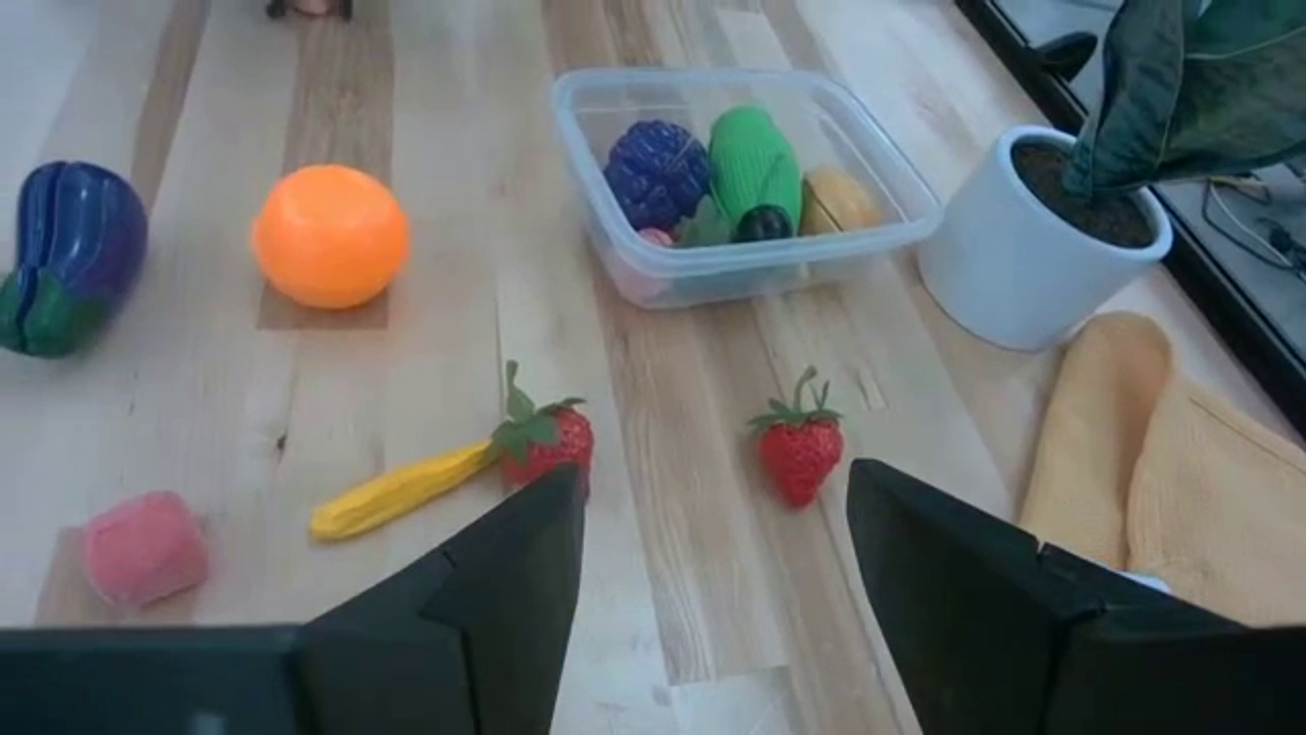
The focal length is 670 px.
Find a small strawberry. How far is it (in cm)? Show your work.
Pixel: (541, 437)
Opposite edges: (502, 424), (593, 437)
Span in pixels = √((593 - 502)² + (437 - 424)²) = 92 px
Real span ≈ 3.2 cm
Distance from the camera = focal length · real span / span in pixels = 670 · 3.2 / 92 = 23.3 cm
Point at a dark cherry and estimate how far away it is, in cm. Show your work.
Pixel: (764, 225)
Opposite edges: (740, 225), (788, 219)
Span in pixels = √((788 - 740)² + (225 - 219)²) = 48 px
Real span ≈ 2.1 cm
Distance from the camera = focal length · real span / span in pixels = 670 · 2.1 / 48 = 29.3 cm
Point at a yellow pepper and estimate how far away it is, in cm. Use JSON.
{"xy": [392, 493], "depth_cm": 21.9}
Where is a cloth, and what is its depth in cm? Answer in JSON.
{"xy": [1168, 480], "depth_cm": 30.4}
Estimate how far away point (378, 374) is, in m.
0.252
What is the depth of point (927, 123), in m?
0.476
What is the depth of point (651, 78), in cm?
32.0
